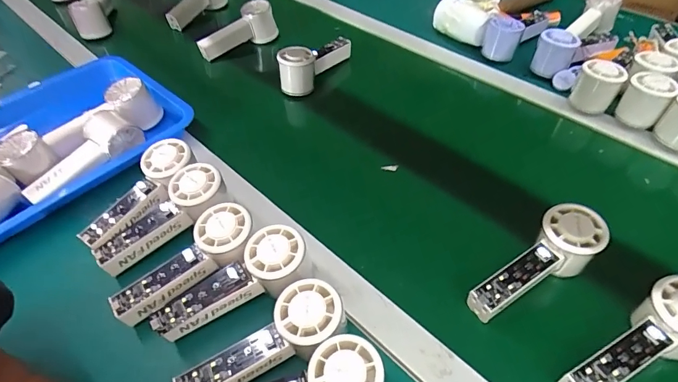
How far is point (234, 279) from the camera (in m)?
0.36
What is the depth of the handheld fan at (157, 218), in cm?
43.4
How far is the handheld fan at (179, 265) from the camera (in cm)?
39.4
